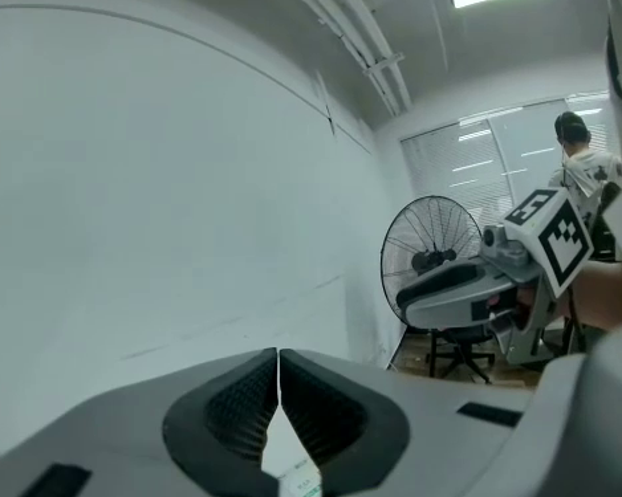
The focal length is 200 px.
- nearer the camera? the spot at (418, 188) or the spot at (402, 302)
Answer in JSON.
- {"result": "spot at (402, 302)"}
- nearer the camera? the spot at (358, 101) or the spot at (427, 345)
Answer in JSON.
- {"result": "spot at (427, 345)"}
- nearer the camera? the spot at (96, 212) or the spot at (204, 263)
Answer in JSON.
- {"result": "spot at (96, 212)"}
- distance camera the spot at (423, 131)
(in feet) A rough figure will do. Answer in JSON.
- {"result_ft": 7}
